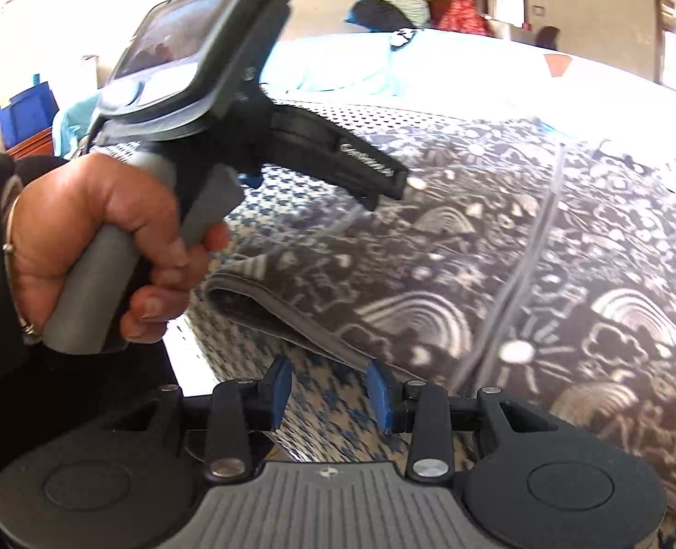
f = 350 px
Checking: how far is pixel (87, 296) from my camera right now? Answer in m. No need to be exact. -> Maybe 0.11 m.
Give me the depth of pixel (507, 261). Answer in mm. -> It's roughly 199 mm from the lens.
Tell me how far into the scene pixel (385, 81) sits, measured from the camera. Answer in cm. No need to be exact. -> 65 cm from the camera.
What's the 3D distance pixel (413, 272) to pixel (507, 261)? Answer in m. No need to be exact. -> Just about 0.07 m.
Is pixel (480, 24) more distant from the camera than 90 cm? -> Yes
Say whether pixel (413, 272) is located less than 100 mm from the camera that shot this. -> No
